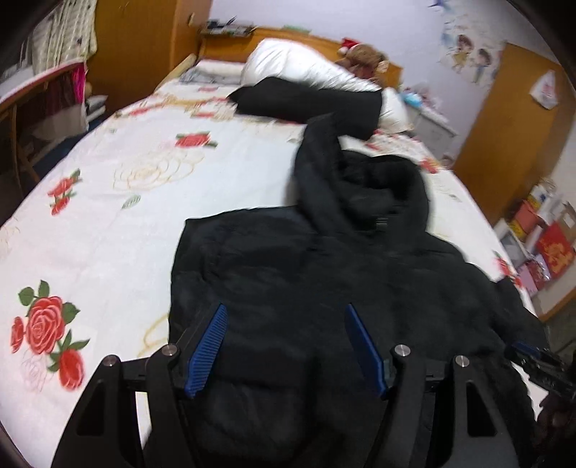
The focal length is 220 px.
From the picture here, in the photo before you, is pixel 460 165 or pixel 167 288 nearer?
pixel 167 288

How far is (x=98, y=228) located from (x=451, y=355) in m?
0.498

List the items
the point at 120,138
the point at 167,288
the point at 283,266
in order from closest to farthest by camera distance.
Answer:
the point at 283,266 < the point at 167,288 < the point at 120,138

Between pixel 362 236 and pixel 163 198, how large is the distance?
313 millimetres

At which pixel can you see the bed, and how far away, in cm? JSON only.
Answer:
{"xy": [119, 202], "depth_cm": 29.3}

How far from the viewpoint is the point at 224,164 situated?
1.344 ft

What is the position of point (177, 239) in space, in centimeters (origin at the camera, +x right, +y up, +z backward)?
(-14.1, 1.0, -26.7)

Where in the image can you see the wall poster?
[468, 58]

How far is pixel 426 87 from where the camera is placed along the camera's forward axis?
1.116 meters

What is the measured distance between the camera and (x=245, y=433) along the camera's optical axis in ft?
0.374

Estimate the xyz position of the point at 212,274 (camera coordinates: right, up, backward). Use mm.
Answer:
(-61, -23, -181)

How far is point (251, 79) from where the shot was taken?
0.802 meters

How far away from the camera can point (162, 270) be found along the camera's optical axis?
9.17 inches

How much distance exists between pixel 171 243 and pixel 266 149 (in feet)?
1.100

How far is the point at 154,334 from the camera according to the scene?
182 millimetres

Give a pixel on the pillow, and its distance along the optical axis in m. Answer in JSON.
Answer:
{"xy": [288, 61], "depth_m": 0.764}

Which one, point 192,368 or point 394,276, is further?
point 394,276

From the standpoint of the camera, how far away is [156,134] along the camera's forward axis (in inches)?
18.79

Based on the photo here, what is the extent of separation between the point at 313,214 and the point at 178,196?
21.8cm

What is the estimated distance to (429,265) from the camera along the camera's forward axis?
10.85 inches
